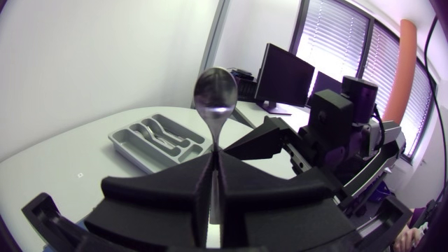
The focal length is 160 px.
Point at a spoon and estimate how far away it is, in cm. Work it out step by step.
Pixel: (215, 88)
Endpoints: (196, 109), (234, 109)
Span in pixels = 234 - 196 = 38 px
Real span ~ 2.4 cm
Depth = focal length * real span / span in pixels = 160 * 2.4 / 38 = 10.1 cm
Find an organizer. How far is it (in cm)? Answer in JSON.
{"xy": [156, 150], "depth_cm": 47.4}
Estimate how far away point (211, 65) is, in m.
0.910
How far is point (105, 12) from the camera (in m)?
0.414
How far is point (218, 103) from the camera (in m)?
0.100
